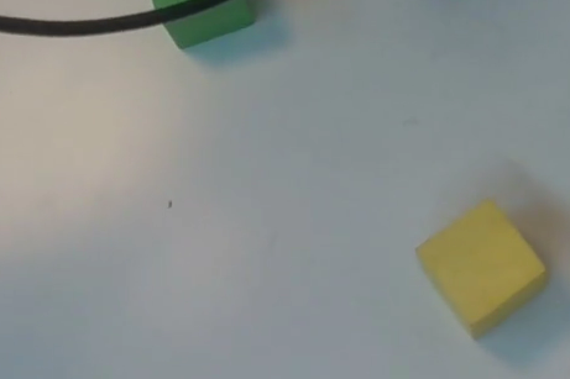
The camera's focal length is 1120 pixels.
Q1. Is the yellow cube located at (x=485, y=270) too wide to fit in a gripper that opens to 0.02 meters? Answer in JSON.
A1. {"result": true}

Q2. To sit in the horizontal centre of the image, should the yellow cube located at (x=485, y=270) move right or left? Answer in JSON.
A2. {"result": "left"}

